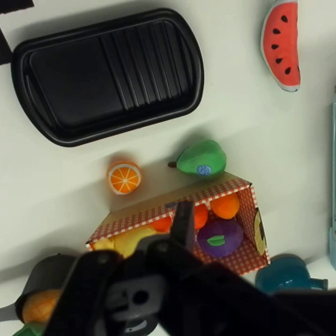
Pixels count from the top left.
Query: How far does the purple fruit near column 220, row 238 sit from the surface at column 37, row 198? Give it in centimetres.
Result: The distance is about 31.1 centimetres.
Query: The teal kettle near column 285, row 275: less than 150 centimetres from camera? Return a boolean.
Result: True
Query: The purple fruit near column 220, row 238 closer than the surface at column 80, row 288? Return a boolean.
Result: False
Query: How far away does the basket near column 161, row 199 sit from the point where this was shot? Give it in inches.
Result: 23.2 inches.
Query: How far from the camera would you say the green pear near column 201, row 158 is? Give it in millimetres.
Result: 540 millimetres, roughly.
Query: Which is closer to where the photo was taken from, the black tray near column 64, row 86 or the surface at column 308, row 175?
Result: Should be the black tray near column 64, row 86.
